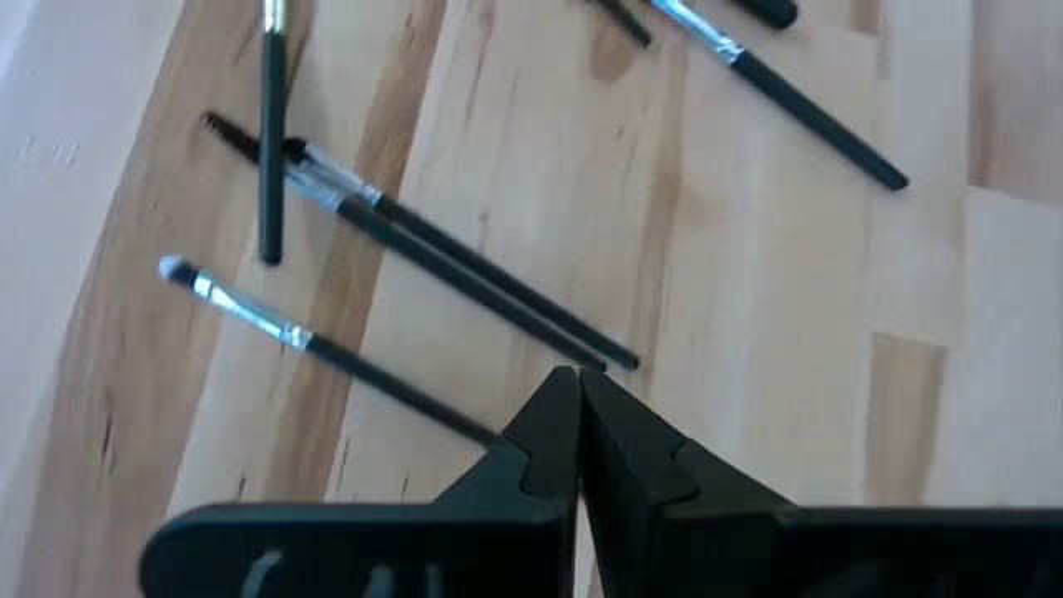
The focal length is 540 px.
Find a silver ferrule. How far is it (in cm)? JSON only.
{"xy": [226, 299], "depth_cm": 17.2}
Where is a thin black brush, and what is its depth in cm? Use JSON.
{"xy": [268, 176], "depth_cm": 17.1}
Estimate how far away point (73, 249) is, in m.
0.168
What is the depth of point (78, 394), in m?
0.161
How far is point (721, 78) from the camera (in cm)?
21.1
